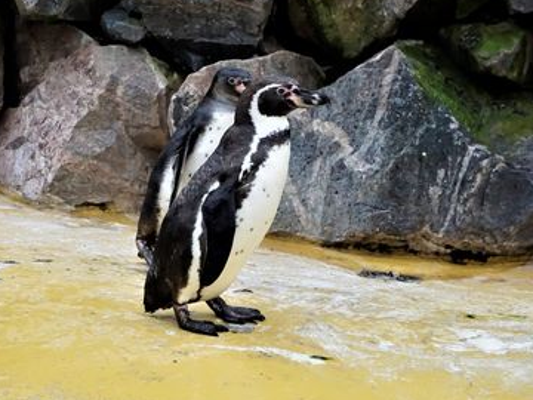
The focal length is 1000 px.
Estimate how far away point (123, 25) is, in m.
6.34
